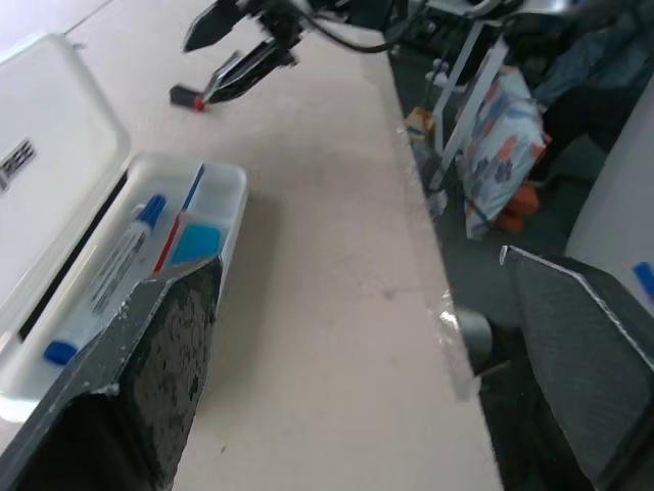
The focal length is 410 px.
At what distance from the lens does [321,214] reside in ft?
1.03

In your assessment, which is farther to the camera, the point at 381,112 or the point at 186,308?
the point at 381,112

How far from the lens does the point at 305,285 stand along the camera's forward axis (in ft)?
0.85

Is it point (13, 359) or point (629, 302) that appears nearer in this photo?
point (629, 302)

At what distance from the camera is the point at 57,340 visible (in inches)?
7.78

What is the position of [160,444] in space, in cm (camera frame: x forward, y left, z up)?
(6.6, 2.8, -3.3)

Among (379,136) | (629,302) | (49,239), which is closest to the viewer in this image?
(629,302)

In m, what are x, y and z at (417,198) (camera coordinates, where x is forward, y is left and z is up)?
(0.355, -0.078, 0.042)

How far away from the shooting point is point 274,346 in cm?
22.5

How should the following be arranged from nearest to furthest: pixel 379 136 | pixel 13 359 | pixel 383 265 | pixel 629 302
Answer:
pixel 629 302 < pixel 13 359 < pixel 383 265 < pixel 379 136

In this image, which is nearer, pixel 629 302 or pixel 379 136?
pixel 629 302

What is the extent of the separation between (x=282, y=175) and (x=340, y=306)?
13.6cm

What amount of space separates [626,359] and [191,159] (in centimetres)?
29.8

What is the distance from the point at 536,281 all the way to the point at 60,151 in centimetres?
25.9

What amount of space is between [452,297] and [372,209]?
0.10 m

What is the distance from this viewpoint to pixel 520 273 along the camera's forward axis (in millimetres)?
92

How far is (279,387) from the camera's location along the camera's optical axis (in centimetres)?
20.8

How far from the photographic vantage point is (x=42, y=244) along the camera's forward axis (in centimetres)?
21.4

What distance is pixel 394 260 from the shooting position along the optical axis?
294 millimetres

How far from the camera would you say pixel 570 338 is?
2.87 inches

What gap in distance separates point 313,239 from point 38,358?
173 mm

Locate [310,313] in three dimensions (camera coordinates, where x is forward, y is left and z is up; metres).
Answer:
(0.245, 0.011, -0.040)

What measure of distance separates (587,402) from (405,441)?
0.15 meters
